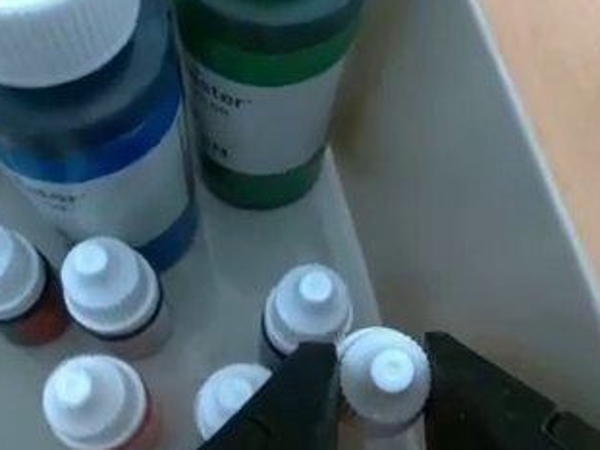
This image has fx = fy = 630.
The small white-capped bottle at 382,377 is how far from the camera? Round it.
Its depth is about 0.09 m.
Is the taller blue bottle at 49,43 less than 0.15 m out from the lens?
yes
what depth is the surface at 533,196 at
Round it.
Somewhere near 0.09 m.
